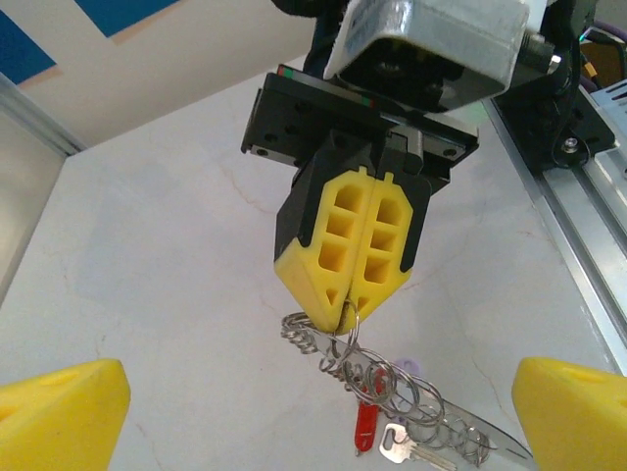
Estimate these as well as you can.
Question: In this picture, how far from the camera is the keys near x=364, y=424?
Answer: 11.3 in

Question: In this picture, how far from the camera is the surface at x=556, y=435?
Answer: 3.1 in

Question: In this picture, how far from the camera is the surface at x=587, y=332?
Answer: 10.5 in

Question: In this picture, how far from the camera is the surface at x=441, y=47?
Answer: 3.8 in

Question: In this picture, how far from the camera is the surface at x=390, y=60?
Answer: 4.4 in

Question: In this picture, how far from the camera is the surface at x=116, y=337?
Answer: 17.3 in

